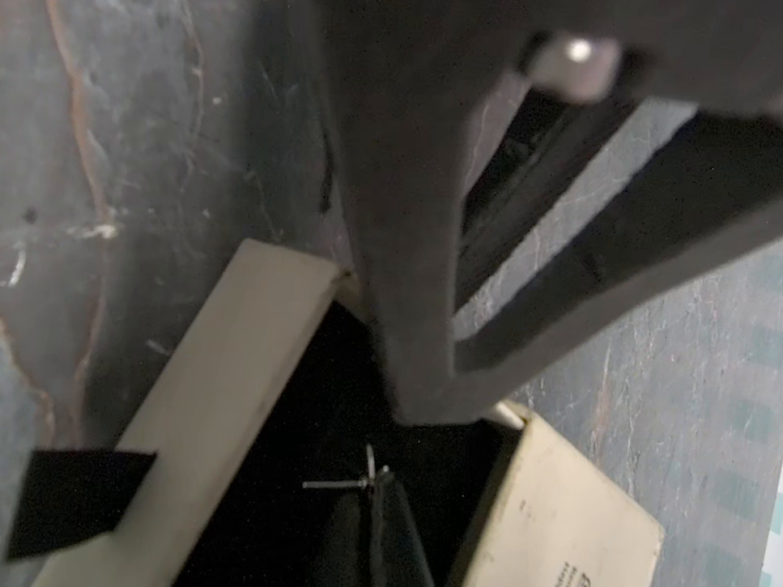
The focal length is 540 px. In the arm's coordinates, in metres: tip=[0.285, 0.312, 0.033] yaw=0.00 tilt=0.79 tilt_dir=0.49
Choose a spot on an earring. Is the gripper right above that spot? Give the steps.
Earring: pixel (339, 484)
Where the gripper would land: (292, 482)
Offset right in the image: about -0.004 m
Offset up in the image: about 0.010 m
Image right, in the arm's axes = (cos(yaw), sin(yaw)) = (cos(0.00), sin(0.00)) = (1.000, 0.000)
Image up, in the arm's axes = (-sin(yaw), cos(yaw)) = (0.000, 1.000)
Move = offset right * image right + offset up * image up = -0.004 * (1.000, 0.000) + 0.010 * (0.000, 1.000) = (-0.004, 0.010) m
New position = tip + move = (0.285, 0.312) + (-0.004, 0.010) = (0.281, 0.322) m
Distance to move = sqrt((-0.004)^2 + 0.010^2) = 0.011 m
Lined up (within 0.02 m)? 0.011 < 0.02, so yes
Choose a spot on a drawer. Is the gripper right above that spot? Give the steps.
Drawer: pixel (201, 423)
Where the gripper would land: (292, 482)
Offset right in the image: about -0.026 m
Offset up in the image: about 0.025 m
Image right, in the arm's axes = (cos(yaw), sin(yaw)) = (cos(0.00), sin(0.00)) = (1.000, 0.000)
Image up, in the arm's axes = (-sin(yaw), cos(yaw)) = (0.000, 1.000)
Move = offset right * image right + offset up * image up = -0.026 * (1.000, 0.000) + 0.025 * (0.000, 1.000) = (-0.026, 0.025) m
New position = tip + move = (0.285, 0.312) + (-0.026, 0.025) = (0.259, 0.337) m
Distance to move = sqrt((-0.026)^2 + 0.025^2) = 0.036 m
Lined up (within 0.02 m)? 0.036 >= 0.02, so no
